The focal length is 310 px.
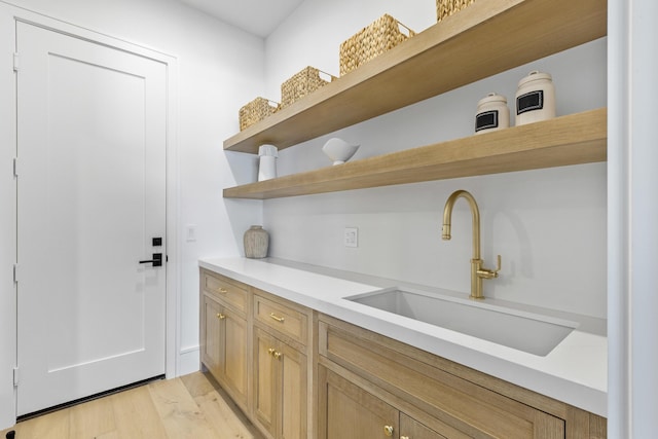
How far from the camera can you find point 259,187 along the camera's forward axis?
6.79 ft

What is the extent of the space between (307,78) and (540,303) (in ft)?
5.13

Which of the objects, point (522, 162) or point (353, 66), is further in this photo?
point (353, 66)

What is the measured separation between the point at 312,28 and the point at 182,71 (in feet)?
3.30

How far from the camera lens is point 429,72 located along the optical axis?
4.08ft

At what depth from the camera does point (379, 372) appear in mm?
969

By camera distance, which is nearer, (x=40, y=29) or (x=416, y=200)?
(x=416, y=200)

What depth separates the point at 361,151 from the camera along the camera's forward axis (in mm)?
1811

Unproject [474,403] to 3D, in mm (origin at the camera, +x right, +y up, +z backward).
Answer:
(343, -433, -741)

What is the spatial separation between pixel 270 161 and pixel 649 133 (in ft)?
7.13

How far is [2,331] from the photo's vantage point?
5.65 ft

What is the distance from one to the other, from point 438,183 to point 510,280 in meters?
0.49

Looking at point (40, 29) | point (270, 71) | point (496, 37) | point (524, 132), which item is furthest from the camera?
point (270, 71)

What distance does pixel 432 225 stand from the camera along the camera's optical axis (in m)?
1.44

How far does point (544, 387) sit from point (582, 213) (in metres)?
0.66

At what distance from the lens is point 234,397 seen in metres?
1.80

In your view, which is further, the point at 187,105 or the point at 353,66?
the point at 187,105

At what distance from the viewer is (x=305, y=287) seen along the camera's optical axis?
140cm

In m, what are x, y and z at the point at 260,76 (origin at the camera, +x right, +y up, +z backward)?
(-0.60, 1.25, -2.76)

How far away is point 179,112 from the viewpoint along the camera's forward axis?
7.60ft

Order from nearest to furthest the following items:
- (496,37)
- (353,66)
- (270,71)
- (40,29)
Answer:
(496,37) → (353,66) → (40,29) → (270,71)

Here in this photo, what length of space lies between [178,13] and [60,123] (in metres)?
1.15

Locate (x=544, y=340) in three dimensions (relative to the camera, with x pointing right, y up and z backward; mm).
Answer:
(691, -389, -1010)
